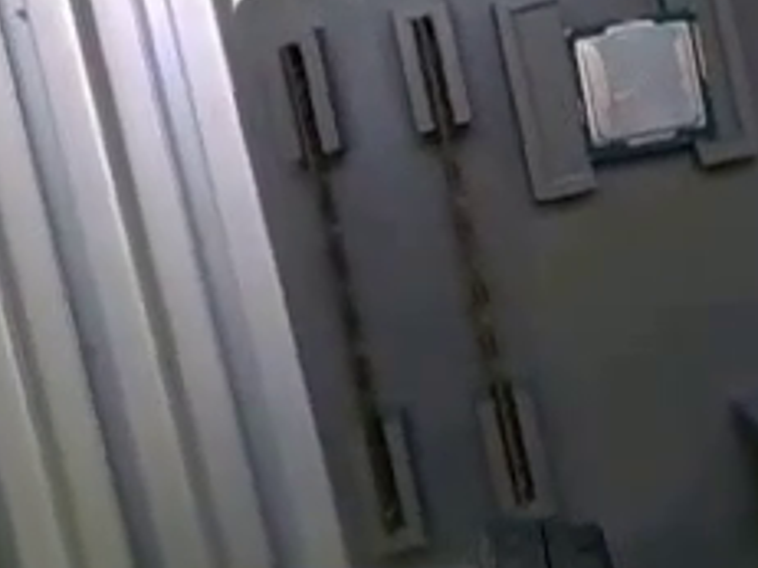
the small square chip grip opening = 3.3 centimetres.
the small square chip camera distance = 35.6 centimetres.
